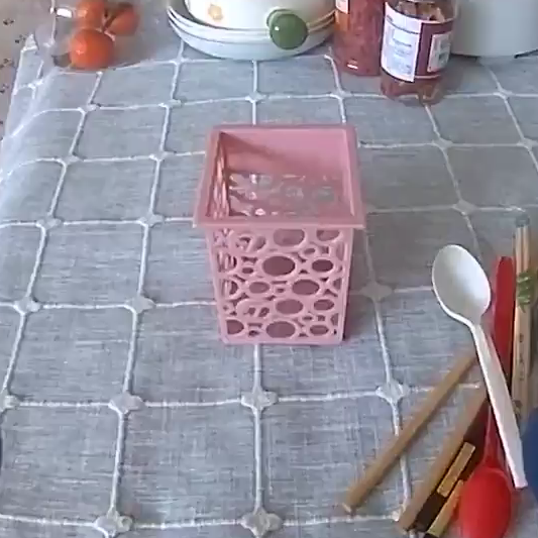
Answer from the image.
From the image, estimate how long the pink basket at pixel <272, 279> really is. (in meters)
0.118
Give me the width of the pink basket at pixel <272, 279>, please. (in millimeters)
67
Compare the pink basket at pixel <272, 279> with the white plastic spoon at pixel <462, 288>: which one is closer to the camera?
pink basket
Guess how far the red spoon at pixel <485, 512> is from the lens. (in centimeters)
24.9
